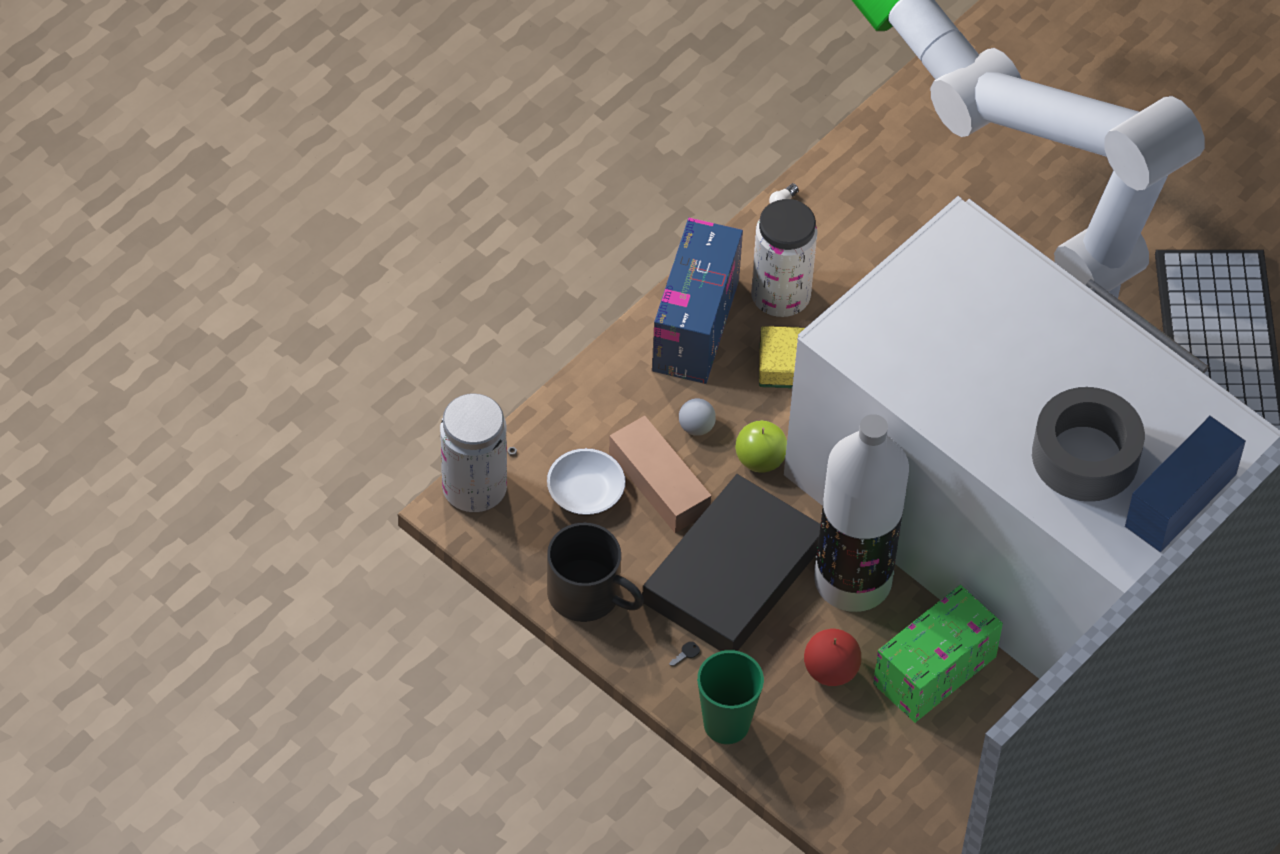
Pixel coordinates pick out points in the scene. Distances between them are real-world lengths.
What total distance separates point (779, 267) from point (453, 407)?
0.438 meters

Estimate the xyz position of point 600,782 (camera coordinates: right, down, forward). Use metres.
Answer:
(-0.052, 0.471, 5.210)

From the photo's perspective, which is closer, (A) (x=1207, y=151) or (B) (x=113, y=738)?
(A) (x=1207, y=151)

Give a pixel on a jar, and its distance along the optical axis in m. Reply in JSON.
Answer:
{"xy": [784, 258], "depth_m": 4.537}

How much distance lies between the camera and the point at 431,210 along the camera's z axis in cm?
572.6

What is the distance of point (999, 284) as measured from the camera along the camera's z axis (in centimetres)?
433.7

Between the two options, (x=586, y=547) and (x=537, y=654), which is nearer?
(x=586, y=547)

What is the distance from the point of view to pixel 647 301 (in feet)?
15.252

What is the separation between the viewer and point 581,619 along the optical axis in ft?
14.429

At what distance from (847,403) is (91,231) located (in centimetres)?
174.3

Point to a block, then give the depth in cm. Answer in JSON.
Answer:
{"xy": [659, 474], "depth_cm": 447.0}

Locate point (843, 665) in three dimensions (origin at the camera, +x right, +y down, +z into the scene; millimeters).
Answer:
(224, 262, 4322)

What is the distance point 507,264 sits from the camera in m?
5.676

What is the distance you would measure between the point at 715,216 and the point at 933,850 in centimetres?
167.8

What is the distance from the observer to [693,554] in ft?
14.471

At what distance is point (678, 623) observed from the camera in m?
4.399

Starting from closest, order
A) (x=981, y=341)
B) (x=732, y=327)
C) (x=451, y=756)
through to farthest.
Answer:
1. (x=981, y=341)
2. (x=732, y=327)
3. (x=451, y=756)

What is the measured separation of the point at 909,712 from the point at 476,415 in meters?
0.583

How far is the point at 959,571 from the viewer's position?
4.355m
